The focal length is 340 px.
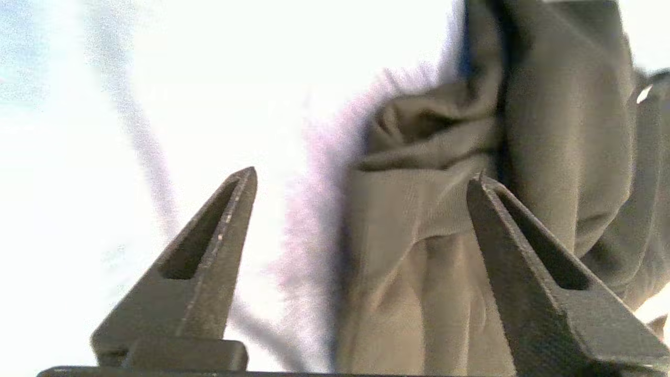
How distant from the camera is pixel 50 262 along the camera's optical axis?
14.2 cm

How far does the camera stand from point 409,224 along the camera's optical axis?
20.1cm

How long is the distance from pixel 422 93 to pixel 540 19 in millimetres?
99

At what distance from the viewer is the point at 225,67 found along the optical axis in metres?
0.170

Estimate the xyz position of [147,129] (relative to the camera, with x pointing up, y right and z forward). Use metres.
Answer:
(0.028, -0.084, 0.155)

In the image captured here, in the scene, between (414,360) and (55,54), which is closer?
(55,54)

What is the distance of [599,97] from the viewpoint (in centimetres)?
24.1

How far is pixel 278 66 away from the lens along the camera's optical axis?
18.4 cm

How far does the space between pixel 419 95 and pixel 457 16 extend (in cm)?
7.6

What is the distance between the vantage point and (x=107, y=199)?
14.8 cm

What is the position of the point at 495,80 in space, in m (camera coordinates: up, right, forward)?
(0.079, 0.116, 0.242)

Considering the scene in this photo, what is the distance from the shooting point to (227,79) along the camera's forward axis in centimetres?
17.1

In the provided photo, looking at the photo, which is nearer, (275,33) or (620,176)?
(275,33)

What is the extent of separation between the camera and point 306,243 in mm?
203

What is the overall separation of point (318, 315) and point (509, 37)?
0.235m

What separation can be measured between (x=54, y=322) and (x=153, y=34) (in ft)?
0.432
